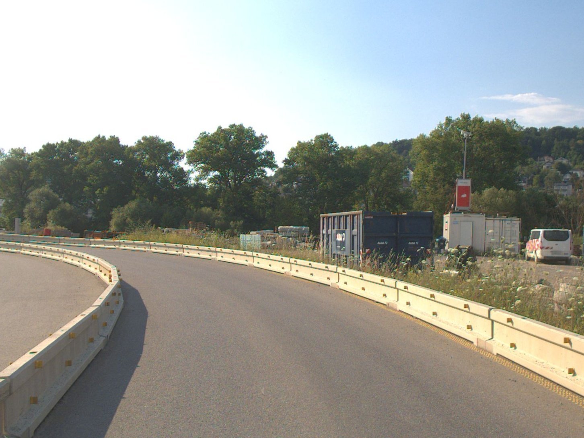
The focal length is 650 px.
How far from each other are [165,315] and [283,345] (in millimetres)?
3444

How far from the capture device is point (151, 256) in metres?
30.7

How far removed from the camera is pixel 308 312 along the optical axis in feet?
38.0

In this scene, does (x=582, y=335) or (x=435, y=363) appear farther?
(x=435, y=363)

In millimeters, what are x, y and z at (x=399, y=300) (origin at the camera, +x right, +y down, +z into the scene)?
(2020, 1451, 12123)

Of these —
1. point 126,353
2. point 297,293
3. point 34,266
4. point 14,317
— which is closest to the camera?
point 126,353

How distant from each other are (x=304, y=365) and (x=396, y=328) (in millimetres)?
2816

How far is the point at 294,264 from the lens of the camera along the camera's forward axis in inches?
777

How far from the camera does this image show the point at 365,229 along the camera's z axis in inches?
853

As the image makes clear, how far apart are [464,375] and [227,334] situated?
3750mm

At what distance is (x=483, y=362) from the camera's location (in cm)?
727

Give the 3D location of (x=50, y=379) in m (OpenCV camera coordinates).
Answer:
(-1.95, 1.24, 5.26)

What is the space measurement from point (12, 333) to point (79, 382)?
397 centimetres

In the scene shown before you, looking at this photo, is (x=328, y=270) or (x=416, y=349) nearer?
(x=416, y=349)

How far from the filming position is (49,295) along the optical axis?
14907 mm

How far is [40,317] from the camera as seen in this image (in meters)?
11.3

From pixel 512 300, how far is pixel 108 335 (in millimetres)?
5754

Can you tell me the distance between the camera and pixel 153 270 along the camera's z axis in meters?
21.9

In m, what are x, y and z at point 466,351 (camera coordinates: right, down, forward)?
(2.15, 1.56, 7.98)

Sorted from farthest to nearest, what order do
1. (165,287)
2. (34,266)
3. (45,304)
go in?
(34,266)
(165,287)
(45,304)

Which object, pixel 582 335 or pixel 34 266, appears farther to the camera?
pixel 34 266

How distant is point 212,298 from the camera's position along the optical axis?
1389 cm

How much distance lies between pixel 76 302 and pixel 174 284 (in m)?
3.80
